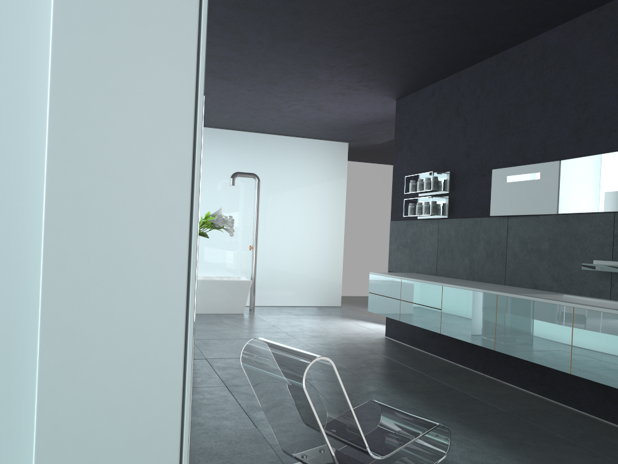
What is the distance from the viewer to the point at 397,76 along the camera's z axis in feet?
25.3

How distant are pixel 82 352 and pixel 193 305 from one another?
311 mm

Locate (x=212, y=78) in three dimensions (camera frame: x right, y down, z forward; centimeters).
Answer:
(-141, -224, 822)

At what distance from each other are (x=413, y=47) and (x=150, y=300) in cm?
581

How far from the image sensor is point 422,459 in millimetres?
3628

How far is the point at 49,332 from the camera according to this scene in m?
1.45

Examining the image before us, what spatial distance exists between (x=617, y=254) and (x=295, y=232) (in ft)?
26.8

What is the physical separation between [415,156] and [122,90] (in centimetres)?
722

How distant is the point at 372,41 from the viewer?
254 inches

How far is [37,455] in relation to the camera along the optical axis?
1.44 metres

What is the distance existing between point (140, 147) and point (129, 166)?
0.19ft

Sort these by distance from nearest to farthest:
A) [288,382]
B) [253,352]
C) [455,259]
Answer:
[288,382] < [253,352] < [455,259]

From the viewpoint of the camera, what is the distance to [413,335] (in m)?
8.16

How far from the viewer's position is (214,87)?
8.73 meters

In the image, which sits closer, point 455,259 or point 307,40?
point 307,40

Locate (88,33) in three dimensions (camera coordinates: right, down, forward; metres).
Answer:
(-0.58, -0.52, 1.48)

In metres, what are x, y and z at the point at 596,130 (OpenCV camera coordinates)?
(2.67, -0.95, 5.24)

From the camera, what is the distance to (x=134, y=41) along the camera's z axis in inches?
59.8

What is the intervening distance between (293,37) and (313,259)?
6.83m

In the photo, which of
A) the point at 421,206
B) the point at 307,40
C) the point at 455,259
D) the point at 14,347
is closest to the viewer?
the point at 14,347

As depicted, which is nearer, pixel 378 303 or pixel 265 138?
pixel 378 303

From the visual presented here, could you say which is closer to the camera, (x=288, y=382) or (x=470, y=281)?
(x=288, y=382)

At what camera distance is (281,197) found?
1240 cm
